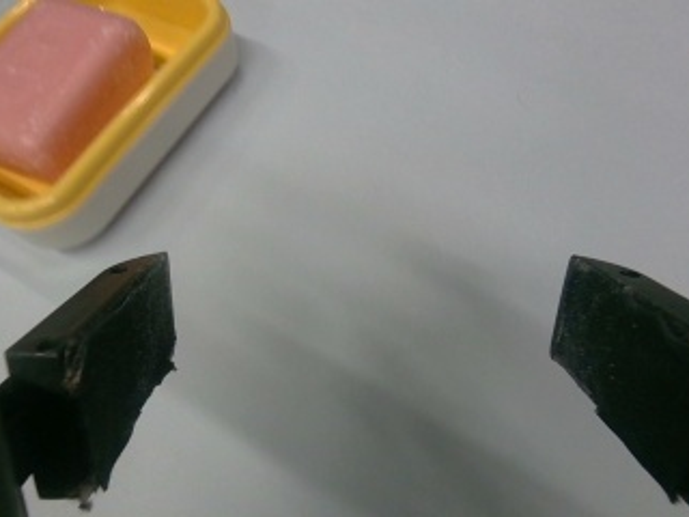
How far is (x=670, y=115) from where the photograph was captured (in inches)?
8.50

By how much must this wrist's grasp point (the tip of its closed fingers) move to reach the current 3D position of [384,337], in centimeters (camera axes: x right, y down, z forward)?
(1.3, 2.3, 6.3)

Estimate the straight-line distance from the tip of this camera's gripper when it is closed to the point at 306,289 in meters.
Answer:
0.072

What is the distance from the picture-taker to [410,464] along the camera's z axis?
0.158 metres

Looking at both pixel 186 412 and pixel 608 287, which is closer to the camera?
pixel 608 287

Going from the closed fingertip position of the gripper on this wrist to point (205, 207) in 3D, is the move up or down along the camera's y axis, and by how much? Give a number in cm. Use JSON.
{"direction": "up", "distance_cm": 2.8}

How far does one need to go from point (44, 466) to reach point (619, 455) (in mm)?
168

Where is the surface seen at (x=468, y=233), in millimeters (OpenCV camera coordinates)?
(50, -10, 193)

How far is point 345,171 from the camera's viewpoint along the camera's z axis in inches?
8.08

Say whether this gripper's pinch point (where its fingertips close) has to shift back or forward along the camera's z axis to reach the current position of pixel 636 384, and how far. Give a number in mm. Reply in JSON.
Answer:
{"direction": "back", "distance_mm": 35}

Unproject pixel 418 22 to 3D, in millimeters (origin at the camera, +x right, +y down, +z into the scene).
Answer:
(38, -121, 242)

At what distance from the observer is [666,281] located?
0.603ft

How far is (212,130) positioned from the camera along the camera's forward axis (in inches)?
8.46

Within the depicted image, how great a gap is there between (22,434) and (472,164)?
0.187m

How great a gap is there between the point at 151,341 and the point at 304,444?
3.82 inches

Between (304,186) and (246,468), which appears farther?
(304,186)

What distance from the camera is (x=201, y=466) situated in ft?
0.515

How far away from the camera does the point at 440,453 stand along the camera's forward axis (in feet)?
0.522

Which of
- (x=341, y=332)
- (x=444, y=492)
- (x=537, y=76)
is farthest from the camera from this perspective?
(x=537, y=76)

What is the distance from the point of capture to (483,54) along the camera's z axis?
0.232 meters

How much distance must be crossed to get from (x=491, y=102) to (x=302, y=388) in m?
0.154

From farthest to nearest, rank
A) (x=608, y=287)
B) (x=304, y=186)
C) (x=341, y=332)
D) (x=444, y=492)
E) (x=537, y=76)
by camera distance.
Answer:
(x=537, y=76), (x=304, y=186), (x=341, y=332), (x=444, y=492), (x=608, y=287)

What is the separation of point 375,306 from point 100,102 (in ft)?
0.443

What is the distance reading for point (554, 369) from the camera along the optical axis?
0.171 meters

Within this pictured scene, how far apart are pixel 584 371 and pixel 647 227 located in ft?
0.436

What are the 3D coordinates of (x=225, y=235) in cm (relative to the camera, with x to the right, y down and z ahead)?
(-5.0, -0.9, 19.3)

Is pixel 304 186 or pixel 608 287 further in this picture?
pixel 304 186
